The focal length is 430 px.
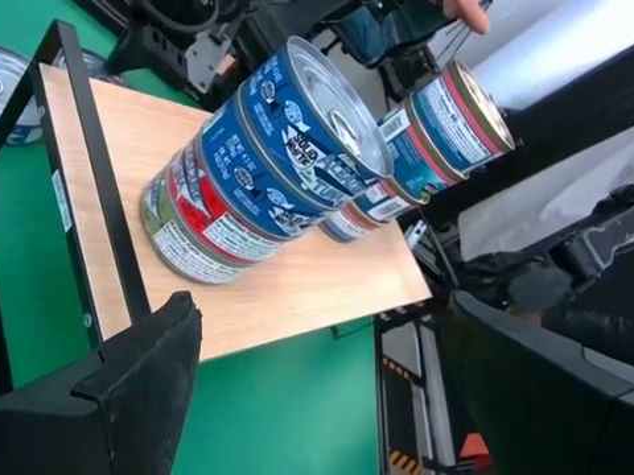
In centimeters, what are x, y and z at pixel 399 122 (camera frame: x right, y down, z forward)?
(6.5, -9.3, 35.1)

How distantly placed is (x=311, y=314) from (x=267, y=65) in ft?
0.630

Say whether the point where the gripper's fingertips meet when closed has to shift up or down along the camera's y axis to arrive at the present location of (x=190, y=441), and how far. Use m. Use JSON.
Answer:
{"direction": "down", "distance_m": 0.159}

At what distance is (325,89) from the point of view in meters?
0.224

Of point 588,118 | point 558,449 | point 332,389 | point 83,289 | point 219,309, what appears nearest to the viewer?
point 558,449

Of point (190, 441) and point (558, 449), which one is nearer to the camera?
point (558, 449)

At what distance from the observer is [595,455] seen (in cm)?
6.4

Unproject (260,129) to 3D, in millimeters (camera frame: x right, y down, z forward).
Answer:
(-26, -50, 197)

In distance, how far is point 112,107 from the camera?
271 mm

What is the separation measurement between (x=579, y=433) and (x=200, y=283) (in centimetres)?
22.3

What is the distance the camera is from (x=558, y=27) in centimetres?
359.8

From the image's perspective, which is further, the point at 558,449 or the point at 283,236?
the point at 283,236

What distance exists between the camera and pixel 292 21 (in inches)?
21.58

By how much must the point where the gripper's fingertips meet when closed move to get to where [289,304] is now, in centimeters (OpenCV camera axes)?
(-2.2, 3.0, 20.8)

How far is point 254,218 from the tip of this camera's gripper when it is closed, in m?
0.115

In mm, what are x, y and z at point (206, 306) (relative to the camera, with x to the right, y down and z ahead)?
(-67, 42, 255)

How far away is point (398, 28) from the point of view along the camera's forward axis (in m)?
2.262

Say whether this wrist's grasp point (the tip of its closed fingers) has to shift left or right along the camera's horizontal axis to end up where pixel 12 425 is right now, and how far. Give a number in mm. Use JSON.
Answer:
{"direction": "left", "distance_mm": 30}

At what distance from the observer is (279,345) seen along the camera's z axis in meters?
0.506

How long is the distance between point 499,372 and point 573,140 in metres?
3.271

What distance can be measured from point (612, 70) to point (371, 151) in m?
3.567

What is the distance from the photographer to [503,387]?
8.3 cm

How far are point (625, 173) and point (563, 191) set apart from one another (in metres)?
0.323

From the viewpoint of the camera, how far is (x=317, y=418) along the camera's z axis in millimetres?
495

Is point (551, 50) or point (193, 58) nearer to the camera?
point (193, 58)

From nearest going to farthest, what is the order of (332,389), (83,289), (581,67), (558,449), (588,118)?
1. (558,449)
2. (83,289)
3. (332,389)
4. (588,118)
5. (581,67)

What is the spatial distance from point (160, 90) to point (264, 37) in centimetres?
15.4
